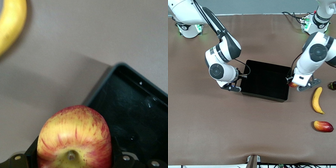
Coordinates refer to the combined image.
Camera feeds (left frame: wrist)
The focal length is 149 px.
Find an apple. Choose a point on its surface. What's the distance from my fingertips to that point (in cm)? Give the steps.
Where the fingertips would meet: at (76, 147), depth ≈ 16.4 cm
Apple: at (74, 145), depth ≈ 11.5 cm
Forward = object depth - fingertip depth = 11.5 - 16.4 = -4.9 cm
Right of the fingertips ≈ 0.2 cm
Down from the fingertips ≈ -2.0 cm
Distance = √(forward² + right² + down²) = √((-4.9)² + 0.2² + (-2.0)²) = 5.3 cm
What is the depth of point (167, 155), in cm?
37.1
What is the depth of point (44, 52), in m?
0.32
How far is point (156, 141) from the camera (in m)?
0.36
